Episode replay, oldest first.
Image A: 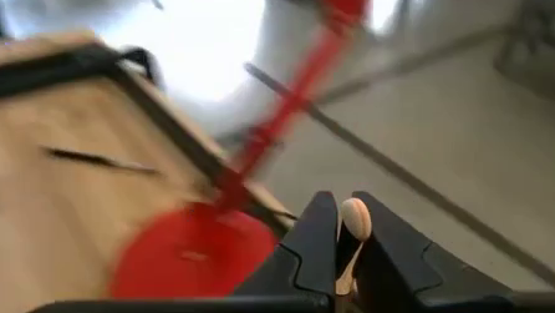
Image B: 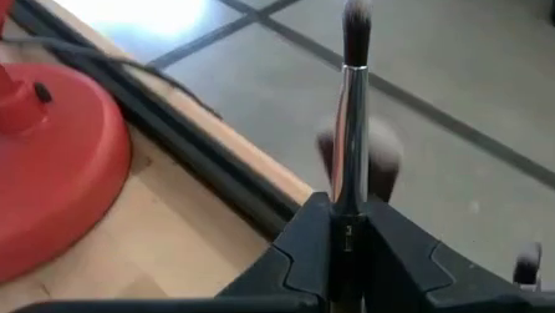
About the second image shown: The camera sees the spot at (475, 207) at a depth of 4 feet.
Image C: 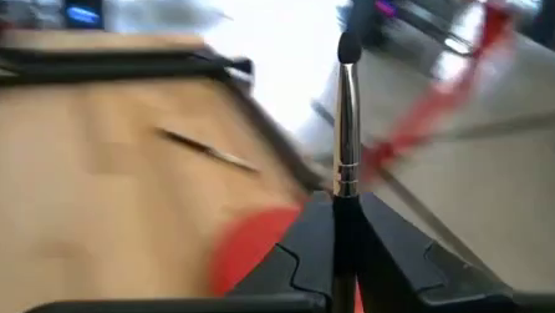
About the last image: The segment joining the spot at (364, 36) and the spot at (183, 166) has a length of 10 feet.
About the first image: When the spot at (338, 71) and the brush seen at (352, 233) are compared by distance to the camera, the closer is the brush seen at (352, 233).
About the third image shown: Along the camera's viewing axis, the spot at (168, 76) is 2 feet out.
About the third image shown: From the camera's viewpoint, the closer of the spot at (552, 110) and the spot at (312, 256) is the spot at (312, 256).
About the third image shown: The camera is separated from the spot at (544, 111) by 10 feet.
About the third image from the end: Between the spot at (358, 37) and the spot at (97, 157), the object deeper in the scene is the spot at (358, 37).
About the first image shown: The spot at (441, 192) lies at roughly 5 feet from the camera.
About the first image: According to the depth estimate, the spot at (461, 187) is 6 feet from the camera.
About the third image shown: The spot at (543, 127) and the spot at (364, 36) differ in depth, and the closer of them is the spot at (543, 127).
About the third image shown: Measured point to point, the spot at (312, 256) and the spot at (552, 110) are 12 feet apart.
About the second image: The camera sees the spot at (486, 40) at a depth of 6 feet.
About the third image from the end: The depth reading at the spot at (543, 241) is 5 feet.
